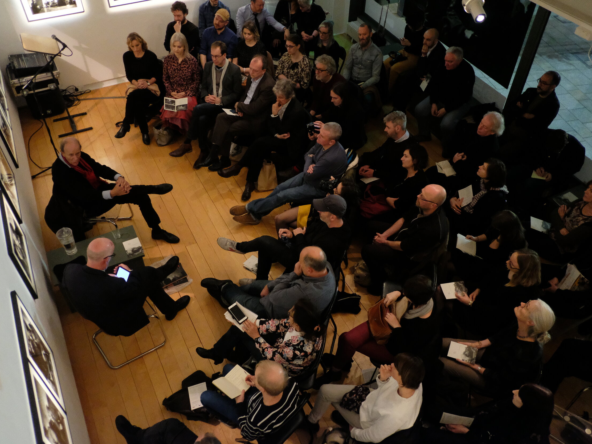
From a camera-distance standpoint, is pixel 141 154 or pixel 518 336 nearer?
pixel 518 336

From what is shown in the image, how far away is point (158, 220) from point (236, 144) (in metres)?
1.69

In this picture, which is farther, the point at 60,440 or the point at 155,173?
the point at 155,173

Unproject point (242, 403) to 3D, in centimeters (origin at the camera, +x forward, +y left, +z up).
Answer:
(332, 40, -137)

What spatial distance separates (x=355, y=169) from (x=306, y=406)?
2.60m

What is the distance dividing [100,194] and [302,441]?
3174 millimetres

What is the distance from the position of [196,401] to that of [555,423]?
2.70 m

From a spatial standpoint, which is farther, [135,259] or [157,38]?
[157,38]

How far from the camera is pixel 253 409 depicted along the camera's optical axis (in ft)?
9.78

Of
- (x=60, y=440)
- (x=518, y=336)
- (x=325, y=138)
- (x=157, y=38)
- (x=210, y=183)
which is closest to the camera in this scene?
(x=60, y=440)

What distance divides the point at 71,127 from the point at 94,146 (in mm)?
644

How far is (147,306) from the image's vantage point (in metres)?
4.51

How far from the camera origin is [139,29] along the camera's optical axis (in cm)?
733

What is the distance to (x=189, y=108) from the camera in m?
6.19

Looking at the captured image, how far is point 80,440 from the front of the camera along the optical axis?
3129mm

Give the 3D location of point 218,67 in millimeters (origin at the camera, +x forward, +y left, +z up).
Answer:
(5926, 1037, 2066)

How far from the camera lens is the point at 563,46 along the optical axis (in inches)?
222

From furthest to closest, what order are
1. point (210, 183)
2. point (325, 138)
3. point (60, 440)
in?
point (210, 183) > point (325, 138) > point (60, 440)

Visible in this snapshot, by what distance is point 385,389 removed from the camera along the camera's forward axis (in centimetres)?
296

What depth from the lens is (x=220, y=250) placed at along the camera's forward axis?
16.7 ft

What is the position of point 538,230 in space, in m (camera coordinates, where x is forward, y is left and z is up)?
(4.65, -2.58, -0.09)

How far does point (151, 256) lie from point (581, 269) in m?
4.30

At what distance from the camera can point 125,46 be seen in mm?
7349
